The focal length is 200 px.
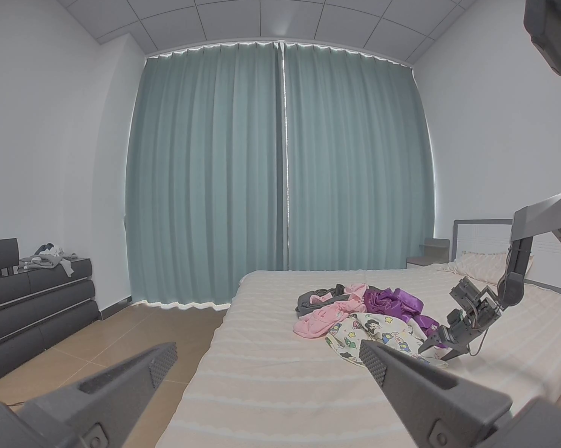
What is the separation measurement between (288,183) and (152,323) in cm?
169.9

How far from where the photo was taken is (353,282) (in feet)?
3.651

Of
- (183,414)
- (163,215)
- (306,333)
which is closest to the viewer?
(183,414)

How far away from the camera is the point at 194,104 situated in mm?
1704

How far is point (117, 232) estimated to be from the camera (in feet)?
4.876

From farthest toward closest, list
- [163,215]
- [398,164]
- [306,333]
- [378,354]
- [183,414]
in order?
[398,164], [163,215], [306,333], [183,414], [378,354]

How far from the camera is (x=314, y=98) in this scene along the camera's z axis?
5.918 ft

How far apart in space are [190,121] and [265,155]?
0.831 meters

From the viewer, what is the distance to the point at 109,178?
137.7 cm

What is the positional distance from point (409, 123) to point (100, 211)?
10.560 ft

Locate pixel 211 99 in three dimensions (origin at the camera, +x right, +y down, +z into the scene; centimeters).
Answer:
(-65.8, -126.0, 172.0)

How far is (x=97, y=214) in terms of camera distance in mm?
1240

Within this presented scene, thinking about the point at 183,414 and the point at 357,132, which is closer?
the point at 183,414

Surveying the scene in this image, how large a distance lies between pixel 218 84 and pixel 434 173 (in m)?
2.491

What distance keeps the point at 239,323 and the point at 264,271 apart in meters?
0.839

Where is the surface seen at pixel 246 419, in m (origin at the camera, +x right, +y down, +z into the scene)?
(-0.053, 0.331, 0.229)

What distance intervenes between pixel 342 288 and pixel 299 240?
96.5 cm

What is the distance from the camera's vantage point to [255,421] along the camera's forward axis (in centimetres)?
22.5

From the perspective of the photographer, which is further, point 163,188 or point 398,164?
point 398,164

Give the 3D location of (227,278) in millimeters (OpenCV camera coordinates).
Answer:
(-495, 500, 1717)

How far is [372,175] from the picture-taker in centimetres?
182.8

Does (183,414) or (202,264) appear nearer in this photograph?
(183,414)

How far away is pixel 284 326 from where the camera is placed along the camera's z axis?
594 mm
